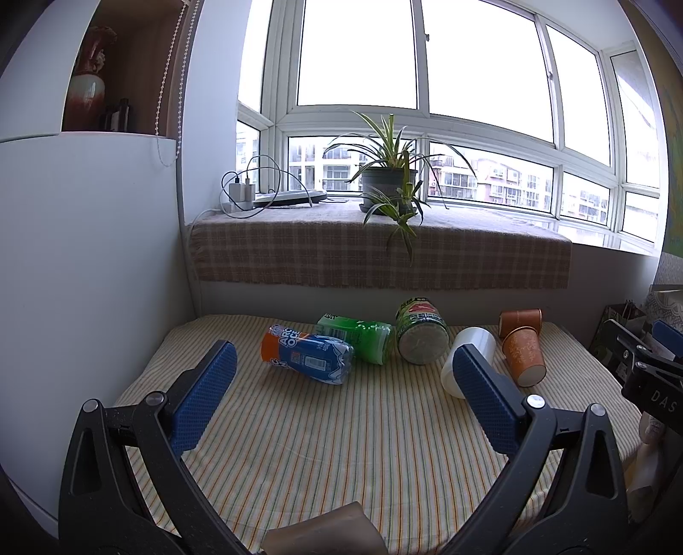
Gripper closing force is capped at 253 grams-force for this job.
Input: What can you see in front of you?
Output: I can see bottles, a jar-like container, a white cylinder, brown cups, a striped cloth, a potted plant and windows, along with my own gripper fingers.
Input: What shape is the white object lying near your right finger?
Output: It is roughly cylindrical.
Input: Estimate the camera's range to the spot at pixel <421, 337>. In cm, please.
Output: about 37.6 cm
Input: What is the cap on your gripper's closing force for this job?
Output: My closing force is capped at 253 grams-force.
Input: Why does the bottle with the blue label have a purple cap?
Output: Its cap isn't purple; it's orange.
Input: How much farther away does the potted plant at pixel <389, 182> sit than the orange cap at pixel <270, 344>? In cm, please.
Output: about 23.1 cm
